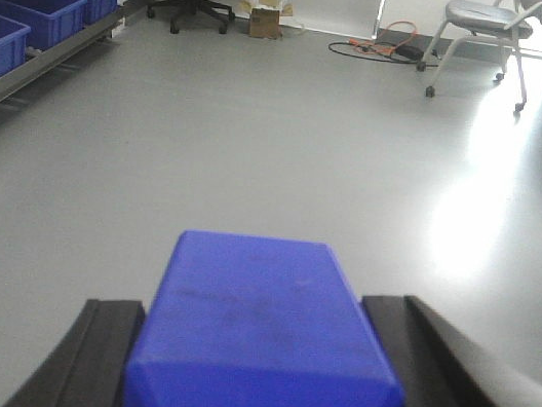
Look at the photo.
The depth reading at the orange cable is 345.2 cm.
